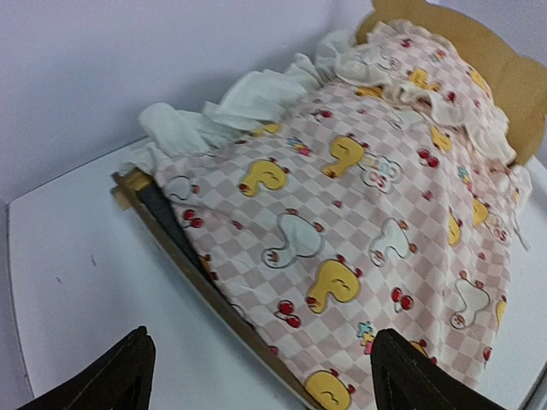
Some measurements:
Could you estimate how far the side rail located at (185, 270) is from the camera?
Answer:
Around 23.8 cm
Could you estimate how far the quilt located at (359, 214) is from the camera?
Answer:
Around 24.9 cm
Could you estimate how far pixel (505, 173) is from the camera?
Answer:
Around 31.8 cm
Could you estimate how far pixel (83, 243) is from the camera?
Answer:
Around 36.3 cm
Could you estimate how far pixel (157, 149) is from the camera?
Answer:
Around 29.8 cm
